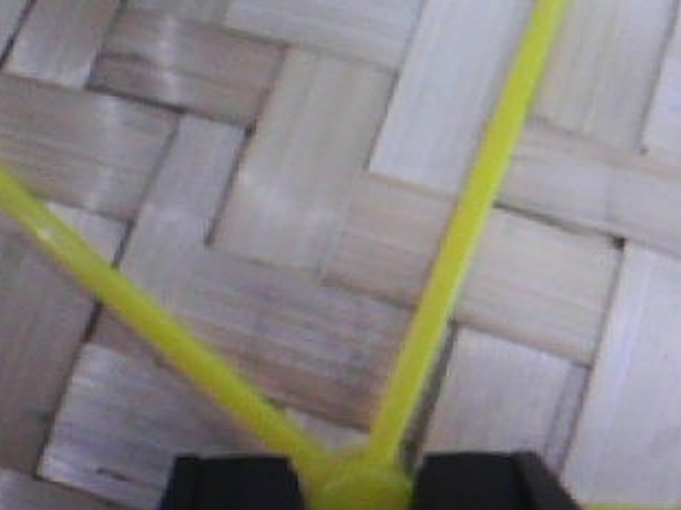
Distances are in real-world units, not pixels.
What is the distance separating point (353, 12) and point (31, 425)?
7.5 cm

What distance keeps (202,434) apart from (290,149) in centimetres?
4.2

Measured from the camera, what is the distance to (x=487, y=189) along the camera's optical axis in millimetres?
150

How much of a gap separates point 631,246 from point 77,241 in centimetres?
7.7

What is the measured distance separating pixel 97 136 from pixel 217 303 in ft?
0.101

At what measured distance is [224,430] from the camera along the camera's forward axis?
5.52 inches

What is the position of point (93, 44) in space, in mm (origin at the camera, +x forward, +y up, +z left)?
(159, 31, 36)

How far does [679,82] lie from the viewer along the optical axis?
0.526 feet

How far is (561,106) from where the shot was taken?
0.156 metres

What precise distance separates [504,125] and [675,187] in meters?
0.026

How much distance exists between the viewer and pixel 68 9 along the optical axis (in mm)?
162

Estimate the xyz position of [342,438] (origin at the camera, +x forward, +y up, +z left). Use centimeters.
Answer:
(14.0, -2.4, 0.0)

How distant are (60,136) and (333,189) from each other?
40 mm

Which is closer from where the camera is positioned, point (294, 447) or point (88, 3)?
point (294, 447)

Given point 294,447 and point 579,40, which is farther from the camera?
point 579,40

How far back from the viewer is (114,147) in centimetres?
15.4

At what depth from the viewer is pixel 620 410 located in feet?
0.472

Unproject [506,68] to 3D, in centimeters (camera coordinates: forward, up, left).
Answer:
(15.7, 2.7, -2.4)

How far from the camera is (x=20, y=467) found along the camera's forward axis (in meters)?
0.142

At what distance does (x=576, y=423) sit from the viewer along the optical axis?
14.3 cm
